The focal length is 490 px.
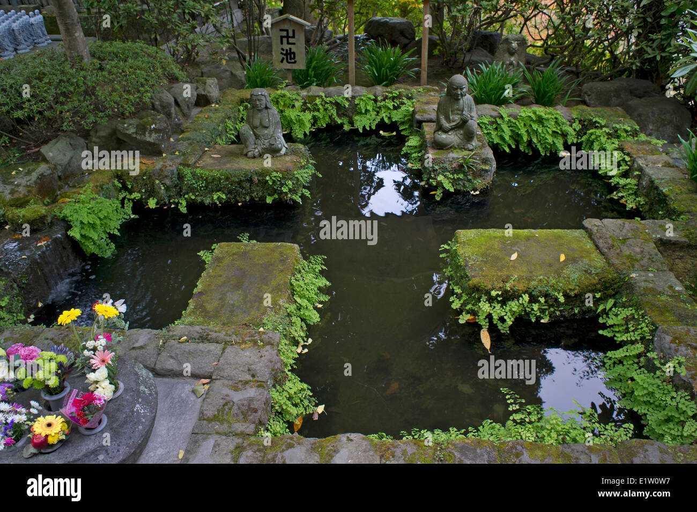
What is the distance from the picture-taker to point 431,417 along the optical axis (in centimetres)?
463

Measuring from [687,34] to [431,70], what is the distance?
18.8 ft

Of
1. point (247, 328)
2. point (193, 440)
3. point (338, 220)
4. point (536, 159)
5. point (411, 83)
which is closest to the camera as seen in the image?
point (193, 440)

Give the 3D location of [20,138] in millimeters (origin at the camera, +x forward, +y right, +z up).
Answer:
(7824, -5269, 1884)

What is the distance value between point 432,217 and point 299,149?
267 cm

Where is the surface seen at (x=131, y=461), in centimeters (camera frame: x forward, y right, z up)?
(365, -162, -154)

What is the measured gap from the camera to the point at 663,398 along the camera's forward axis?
445cm

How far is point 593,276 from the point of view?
5.64m

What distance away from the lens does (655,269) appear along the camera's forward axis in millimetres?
5676

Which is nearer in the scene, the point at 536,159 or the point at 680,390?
the point at 680,390

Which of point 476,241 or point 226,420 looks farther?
point 476,241

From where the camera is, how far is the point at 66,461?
335 cm

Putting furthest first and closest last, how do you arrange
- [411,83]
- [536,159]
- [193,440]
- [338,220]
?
[411,83] > [536,159] > [338,220] > [193,440]

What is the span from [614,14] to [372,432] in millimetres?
10247

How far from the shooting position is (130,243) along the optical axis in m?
7.17

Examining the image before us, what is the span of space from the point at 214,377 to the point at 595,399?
12.2ft

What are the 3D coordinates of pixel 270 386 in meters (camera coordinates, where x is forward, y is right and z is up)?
(4.46, -0.71, -1.19)

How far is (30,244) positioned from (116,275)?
1053mm

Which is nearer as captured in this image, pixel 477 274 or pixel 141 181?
pixel 477 274

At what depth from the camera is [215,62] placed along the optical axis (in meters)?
11.9

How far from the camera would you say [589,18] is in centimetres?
1097

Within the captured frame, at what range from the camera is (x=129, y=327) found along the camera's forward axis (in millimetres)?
5660

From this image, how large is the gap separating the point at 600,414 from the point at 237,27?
49.5ft
